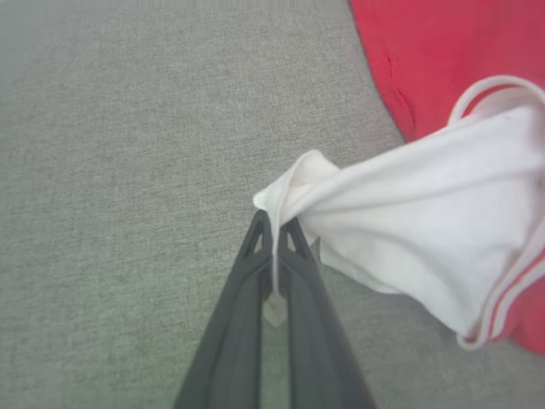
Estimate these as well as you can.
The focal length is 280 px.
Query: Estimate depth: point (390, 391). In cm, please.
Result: 10.7 centimetres.
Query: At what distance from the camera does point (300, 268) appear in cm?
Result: 7.5 centimetres.
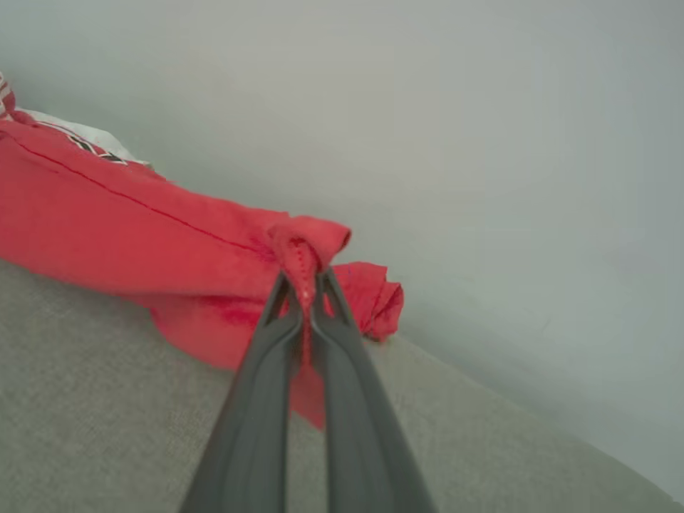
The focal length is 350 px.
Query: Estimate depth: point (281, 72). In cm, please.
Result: 32.7 centimetres.
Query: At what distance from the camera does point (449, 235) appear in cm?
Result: 37.1 centimetres.
